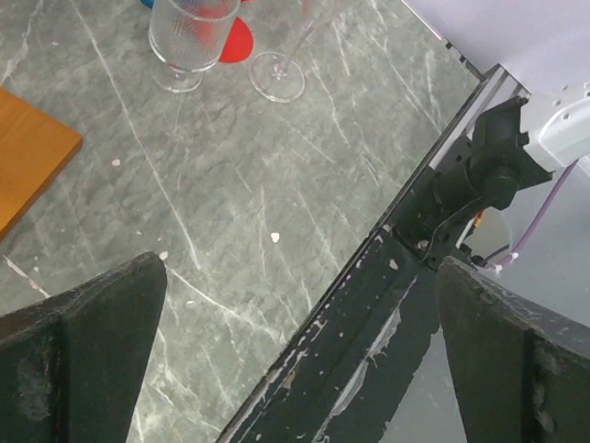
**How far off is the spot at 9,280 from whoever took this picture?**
The depth is 36.4 centimetres.

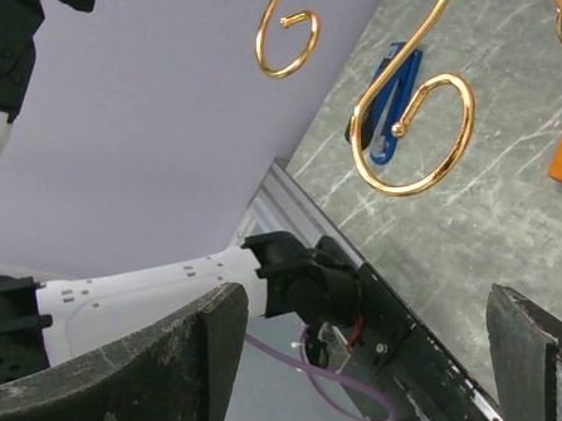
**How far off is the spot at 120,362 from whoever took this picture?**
The depth is 9.6 centimetres.

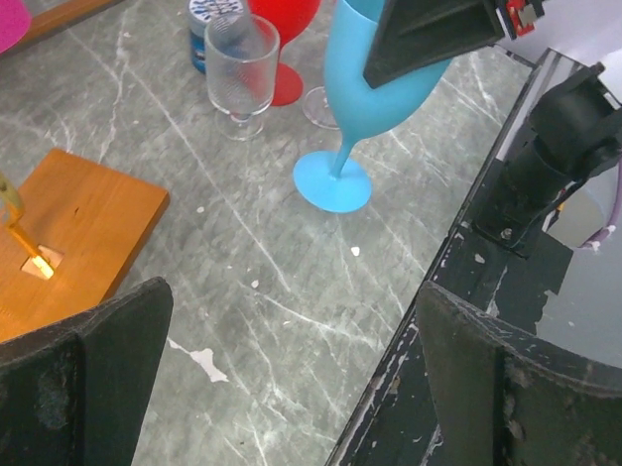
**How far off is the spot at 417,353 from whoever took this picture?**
The depth is 39.0 centimetres.

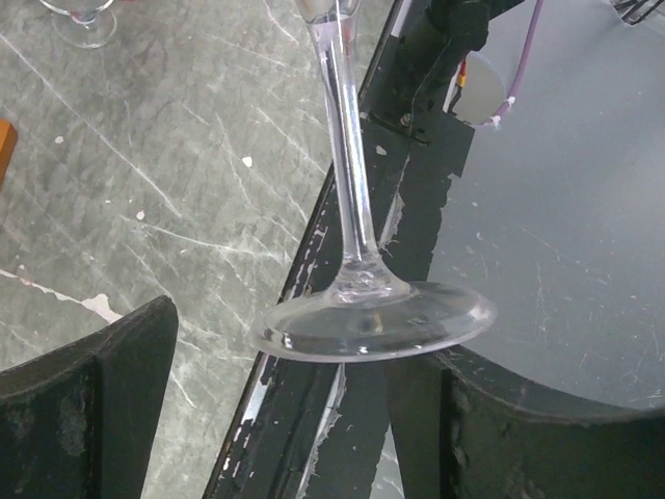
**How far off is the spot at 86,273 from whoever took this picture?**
The depth is 33.3 centimetres.

